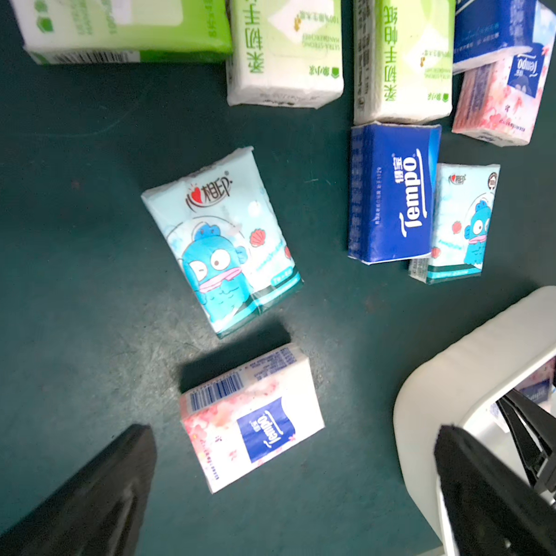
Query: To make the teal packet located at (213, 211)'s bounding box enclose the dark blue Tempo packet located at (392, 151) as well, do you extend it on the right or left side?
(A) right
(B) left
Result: A
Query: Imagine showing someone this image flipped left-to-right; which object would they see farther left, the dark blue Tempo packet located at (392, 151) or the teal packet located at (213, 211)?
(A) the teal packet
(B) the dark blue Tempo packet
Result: B
